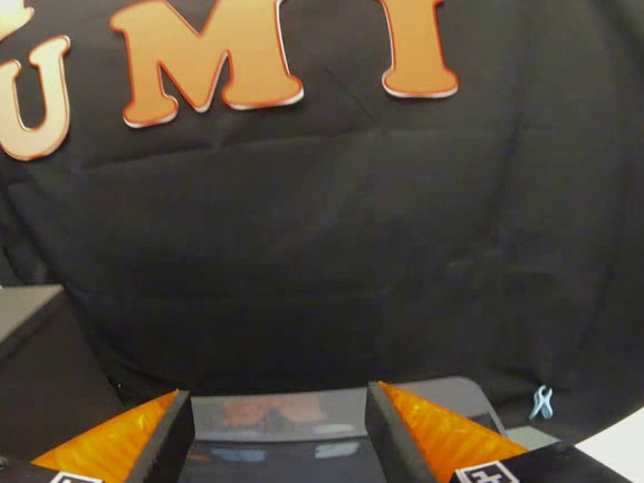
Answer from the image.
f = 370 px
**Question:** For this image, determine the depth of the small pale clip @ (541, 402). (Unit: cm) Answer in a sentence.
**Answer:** Looking through the camera, the small pale clip @ (541, 402) is about 96.3 centimeters away.

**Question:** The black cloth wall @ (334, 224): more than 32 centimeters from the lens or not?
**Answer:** Yes.

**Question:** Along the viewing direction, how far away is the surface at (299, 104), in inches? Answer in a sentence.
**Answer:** From the lens, the surface at (299, 104) is about 26.5 inches away.

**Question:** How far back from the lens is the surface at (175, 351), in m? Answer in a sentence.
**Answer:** From the lens, the surface at (175, 351) is about 0.915 meters away.

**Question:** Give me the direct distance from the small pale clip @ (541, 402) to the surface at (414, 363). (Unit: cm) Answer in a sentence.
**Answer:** The direct distance between the small pale clip @ (541, 402) and the surface at (414, 363) works out to 56.7 centimeters.

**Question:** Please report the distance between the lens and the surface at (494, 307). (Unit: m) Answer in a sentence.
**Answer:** Looking through the camera, the surface at (494, 307) is about 0.865 meters away.

